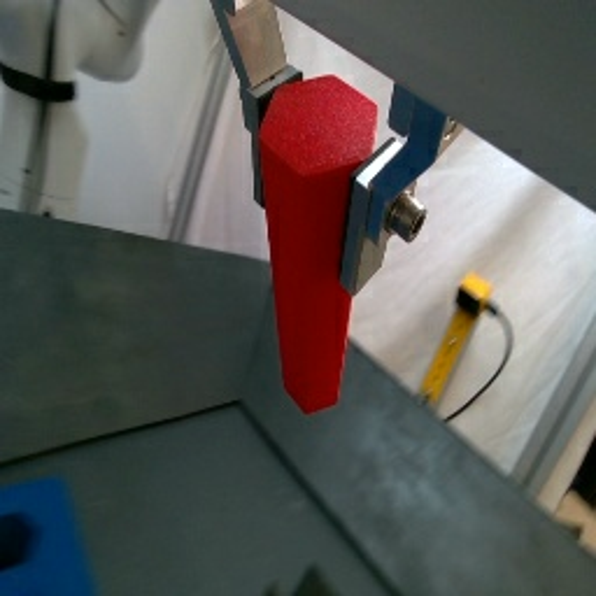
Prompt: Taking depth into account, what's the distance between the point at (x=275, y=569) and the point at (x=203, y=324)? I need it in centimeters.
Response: The point at (x=203, y=324) lies at a distance from the point at (x=275, y=569) of about 30.0 centimeters.

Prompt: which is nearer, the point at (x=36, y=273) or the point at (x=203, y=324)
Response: Of the point at (x=36, y=273) and the point at (x=203, y=324), the shallower in depth is the point at (x=36, y=273).

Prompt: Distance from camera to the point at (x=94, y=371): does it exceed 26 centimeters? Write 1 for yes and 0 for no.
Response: 1

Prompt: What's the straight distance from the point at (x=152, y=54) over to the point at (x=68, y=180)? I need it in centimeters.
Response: Measured point to point, the point at (x=152, y=54) and the point at (x=68, y=180) are 50.0 centimeters apart.

